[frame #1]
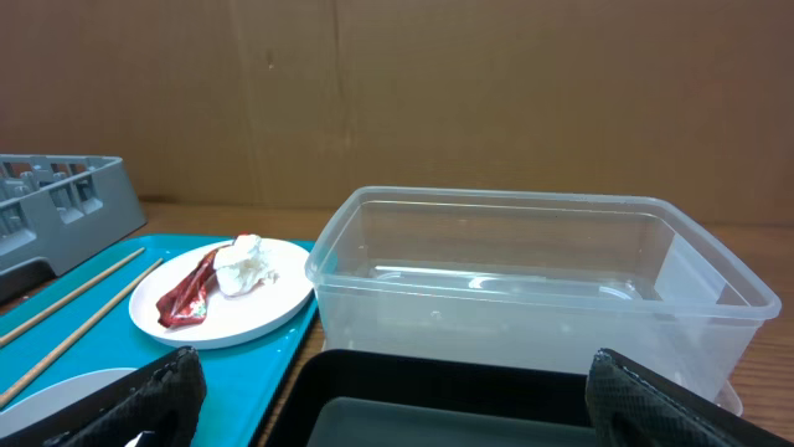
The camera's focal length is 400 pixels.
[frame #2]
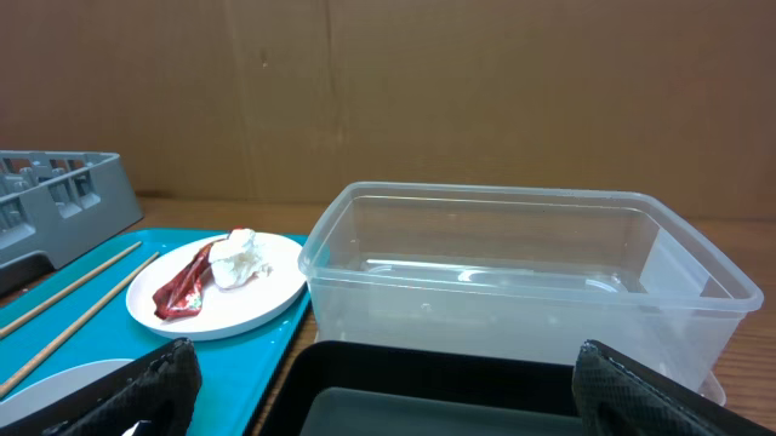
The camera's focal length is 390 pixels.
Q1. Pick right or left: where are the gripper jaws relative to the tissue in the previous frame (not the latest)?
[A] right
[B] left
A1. A

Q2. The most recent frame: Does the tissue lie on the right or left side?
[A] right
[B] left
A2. B

